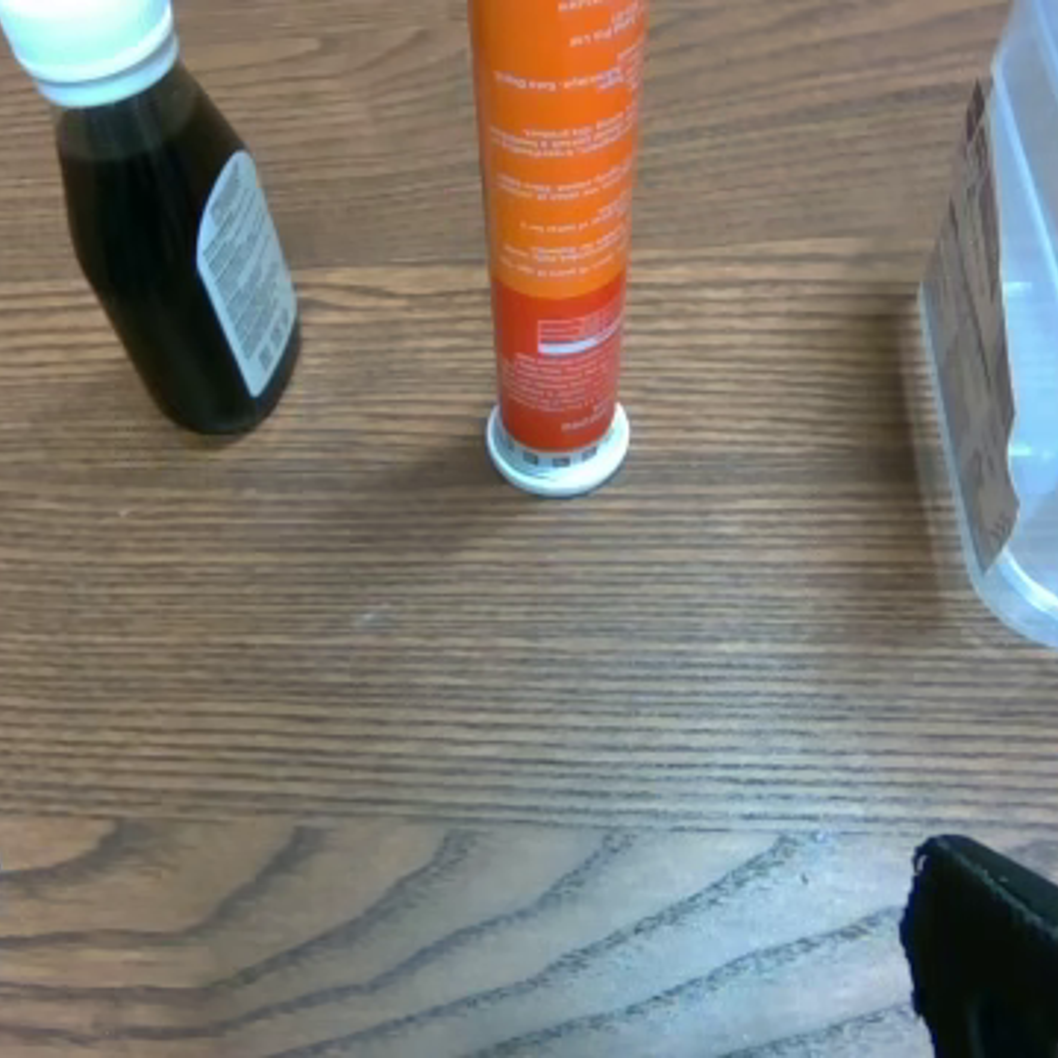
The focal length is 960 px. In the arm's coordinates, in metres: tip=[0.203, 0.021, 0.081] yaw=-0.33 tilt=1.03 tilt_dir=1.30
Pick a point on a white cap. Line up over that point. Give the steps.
White cap: at (556, 474)
Going straight down, the gripper lands at: (487, 994)
Gap right in the image ≈ 0.018 m
Gap up in the image ≈ 0.110 m
Image right, in the arm's axes = (cos(yaw), sin(yaw)) = (cos(-0.33), sin(-0.33)) = (0.946, -0.324)
Image up, in the arm's axes = (-sin(yaw), cos(yaw)) = (0.324, 0.946)
Move = gap right * image right + gap up * image up = 0.018 * (0.946, -0.324) + 0.110 * (0.324, 0.946) = (0.053, 0.098) m
Target = tip + move = (0.203, 0.021) + (0.053, 0.098) = (0.256, 0.119) m
Length of the move = sqrt(0.053^2 + 0.098^2) = 0.111 m
Lined up before the move (within 0.02 m)? 0.111 >= 0.02, so no
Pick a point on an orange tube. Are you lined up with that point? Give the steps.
Orange tube: at (556, 48)
Going straight down, the gripper lands at: (487, 994)
Gap right in the image ≈ 0.017 m
Gap up in the image ≈ 0.111 m
Image right, in the arm's axes = (cos(yaw), sin(yaw)) = (cos(-0.33), sin(-0.33)) = (0.946, -0.324)
Image up, in the arm's axes = (-sin(yaw), cos(yaw)) = (0.324, 0.946)
Move = gap right * image right + gap up * image up = 0.017 * (0.946, -0.324) + 0.111 * (0.324, 0.946) = (0.052, 0.099) m
Target = tip + move = (0.203, 0.021) + (0.052, 0.099) = (0.255, 0.120) m
Length of the move = sqrt(0.052^2 + 0.099^2) = 0.112 m
Lined up (within 0.02 m)? 0.112 >= 0.02, so no
